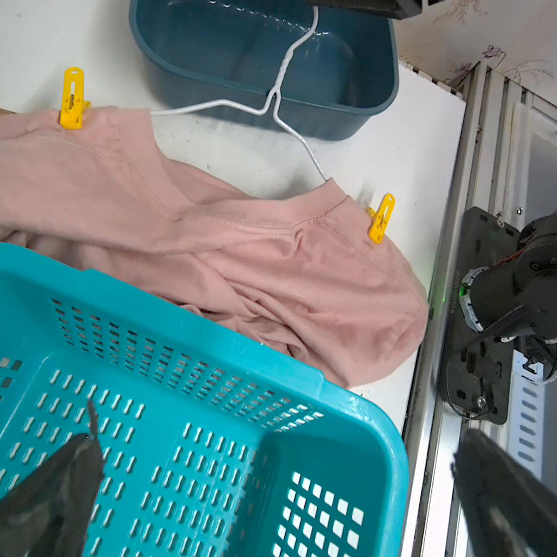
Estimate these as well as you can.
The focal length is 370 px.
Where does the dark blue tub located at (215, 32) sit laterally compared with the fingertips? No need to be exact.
Left: 68 mm

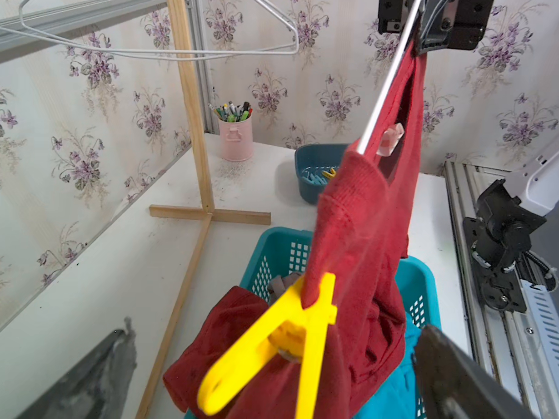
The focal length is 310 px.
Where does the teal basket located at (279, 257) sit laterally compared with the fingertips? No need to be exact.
Right: 6 mm

